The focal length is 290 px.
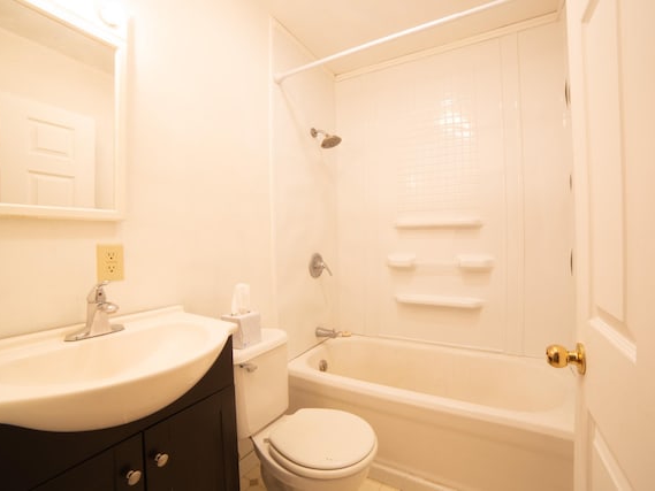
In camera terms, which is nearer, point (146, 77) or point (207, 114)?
point (146, 77)

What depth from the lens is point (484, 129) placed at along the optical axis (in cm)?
178

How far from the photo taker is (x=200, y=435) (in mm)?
824

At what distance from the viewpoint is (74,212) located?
3.03 ft

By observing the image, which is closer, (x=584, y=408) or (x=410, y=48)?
(x=584, y=408)

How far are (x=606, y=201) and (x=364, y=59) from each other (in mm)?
2038

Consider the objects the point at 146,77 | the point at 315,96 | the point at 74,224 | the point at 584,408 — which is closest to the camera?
the point at 584,408

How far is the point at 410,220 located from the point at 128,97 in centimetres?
163

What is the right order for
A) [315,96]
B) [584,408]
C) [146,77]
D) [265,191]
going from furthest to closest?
[315,96]
[265,191]
[146,77]
[584,408]

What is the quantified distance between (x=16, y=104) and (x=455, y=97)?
6.76 ft

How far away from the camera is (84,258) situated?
963 mm

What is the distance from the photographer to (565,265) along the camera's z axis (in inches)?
62.6

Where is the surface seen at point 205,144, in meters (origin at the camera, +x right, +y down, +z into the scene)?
(-0.54, -0.46, 1.33)

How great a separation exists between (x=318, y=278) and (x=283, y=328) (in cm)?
47

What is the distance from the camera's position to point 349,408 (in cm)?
145

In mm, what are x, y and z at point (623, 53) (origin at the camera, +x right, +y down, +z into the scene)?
(437, -283, 405)

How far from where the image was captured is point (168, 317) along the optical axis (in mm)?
1072

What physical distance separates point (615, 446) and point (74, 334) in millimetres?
1281

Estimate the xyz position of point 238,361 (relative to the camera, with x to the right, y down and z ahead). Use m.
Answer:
(-0.31, 0.41, 1.03)

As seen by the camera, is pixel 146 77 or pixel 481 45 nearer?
pixel 146 77

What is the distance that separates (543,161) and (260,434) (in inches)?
79.7

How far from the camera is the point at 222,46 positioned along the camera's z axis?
143 centimetres

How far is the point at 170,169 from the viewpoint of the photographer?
120 cm
